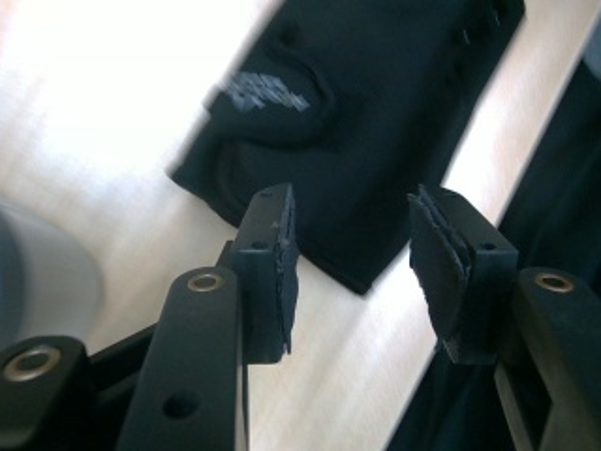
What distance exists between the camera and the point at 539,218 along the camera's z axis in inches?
8.97

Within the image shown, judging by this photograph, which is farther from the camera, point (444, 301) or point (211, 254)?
point (211, 254)

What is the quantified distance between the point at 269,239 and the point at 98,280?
12.8cm

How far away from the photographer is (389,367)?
0.621 feet

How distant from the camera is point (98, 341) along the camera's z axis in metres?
0.180

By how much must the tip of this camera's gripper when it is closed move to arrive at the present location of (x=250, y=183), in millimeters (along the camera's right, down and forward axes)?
(-33, -14, 74)

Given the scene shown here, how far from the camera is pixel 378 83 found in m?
0.192

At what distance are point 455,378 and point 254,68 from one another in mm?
197

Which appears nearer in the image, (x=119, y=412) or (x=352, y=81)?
(x=119, y=412)

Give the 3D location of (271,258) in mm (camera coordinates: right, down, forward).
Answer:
(-6, 6, 80)

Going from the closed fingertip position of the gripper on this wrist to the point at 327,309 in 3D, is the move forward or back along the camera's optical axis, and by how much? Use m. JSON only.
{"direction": "forward", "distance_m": 0.083}

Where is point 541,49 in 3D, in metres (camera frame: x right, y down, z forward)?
(0.134, -0.098, 0.217)

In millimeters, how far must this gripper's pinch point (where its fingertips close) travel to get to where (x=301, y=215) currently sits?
72

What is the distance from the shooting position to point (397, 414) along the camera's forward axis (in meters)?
0.187

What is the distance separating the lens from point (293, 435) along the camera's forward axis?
0.182 m

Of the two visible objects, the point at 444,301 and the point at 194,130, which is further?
the point at 194,130

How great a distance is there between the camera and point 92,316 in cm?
17.6

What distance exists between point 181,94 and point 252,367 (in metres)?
0.131

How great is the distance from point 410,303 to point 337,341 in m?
0.040

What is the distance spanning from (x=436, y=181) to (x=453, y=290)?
12.7cm

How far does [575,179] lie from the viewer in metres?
0.234

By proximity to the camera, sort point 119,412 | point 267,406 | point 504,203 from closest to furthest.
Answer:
point 119,412, point 267,406, point 504,203

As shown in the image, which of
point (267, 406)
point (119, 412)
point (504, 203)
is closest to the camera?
point (119, 412)

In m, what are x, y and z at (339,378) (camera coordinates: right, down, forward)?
(0.018, 0.071, 0.187)

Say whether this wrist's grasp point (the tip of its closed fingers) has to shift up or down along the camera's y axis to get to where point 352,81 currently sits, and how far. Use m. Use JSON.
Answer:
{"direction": "up", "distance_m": 0.063}

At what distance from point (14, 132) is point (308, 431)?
7.36 inches

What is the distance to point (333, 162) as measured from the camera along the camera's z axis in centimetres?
18.4
